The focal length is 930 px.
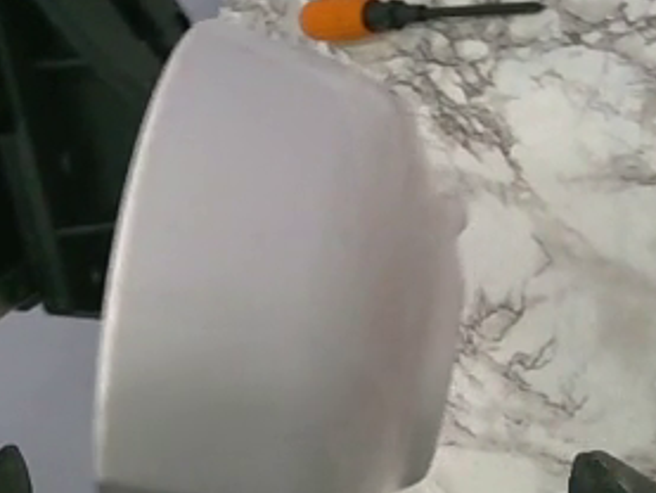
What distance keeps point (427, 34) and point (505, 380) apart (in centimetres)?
19.3

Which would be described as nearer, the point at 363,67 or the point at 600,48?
the point at 600,48

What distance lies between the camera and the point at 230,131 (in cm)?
14.5

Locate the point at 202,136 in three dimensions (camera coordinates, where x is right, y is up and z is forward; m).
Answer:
(-0.019, 0.016, 0.143)

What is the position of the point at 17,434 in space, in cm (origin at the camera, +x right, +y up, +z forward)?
(-27.0, -16.3, 79.3)

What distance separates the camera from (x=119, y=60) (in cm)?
21.0

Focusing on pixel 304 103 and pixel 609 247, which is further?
pixel 609 247

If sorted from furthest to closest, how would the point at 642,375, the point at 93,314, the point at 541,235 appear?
the point at 541,235 > the point at 642,375 > the point at 93,314

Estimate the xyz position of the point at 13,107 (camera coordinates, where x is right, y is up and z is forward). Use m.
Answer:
(-0.071, 0.031, 0.215)

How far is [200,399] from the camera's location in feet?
0.445

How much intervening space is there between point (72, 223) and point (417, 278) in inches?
4.09

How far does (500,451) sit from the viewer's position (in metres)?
0.435

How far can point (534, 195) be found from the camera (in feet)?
1.420

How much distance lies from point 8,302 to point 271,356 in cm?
11.1

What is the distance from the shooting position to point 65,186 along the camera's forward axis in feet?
0.735

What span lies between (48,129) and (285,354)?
0.109 meters

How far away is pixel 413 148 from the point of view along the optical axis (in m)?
0.169

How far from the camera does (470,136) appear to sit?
0.475 m

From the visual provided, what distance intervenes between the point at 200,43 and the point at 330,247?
0.042 m

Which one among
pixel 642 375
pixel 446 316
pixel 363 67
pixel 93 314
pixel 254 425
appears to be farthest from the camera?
pixel 363 67

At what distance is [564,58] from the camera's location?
0.424 m

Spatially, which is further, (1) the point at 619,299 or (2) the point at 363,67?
(2) the point at 363,67

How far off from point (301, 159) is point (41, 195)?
96mm
